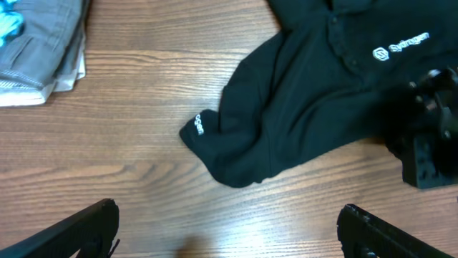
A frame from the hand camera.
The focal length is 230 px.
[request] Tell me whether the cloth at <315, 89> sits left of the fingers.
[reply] no
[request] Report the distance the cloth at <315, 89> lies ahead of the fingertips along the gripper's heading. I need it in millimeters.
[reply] 256 millimeters
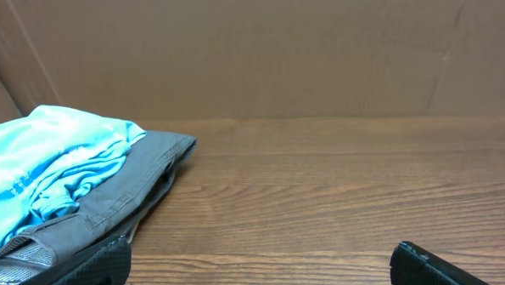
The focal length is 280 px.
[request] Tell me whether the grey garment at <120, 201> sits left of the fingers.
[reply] yes
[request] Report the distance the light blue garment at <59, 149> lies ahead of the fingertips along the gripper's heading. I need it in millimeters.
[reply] 208 millimeters
